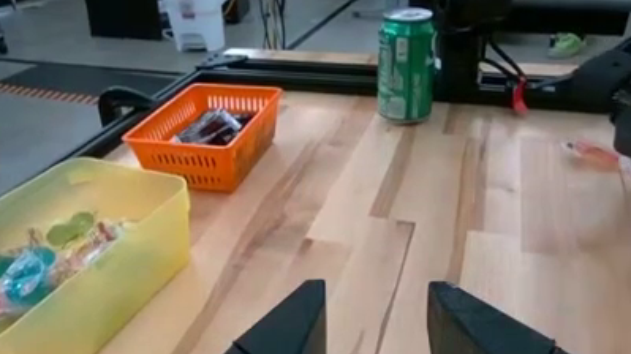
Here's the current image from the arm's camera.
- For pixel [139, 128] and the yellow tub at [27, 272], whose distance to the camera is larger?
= pixel [139, 128]
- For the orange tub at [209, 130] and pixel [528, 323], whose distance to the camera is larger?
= orange tub at [209, 130]
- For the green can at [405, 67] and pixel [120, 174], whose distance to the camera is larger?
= green can at [405, 67]
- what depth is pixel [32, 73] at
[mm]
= 3728
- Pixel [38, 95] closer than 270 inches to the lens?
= yes
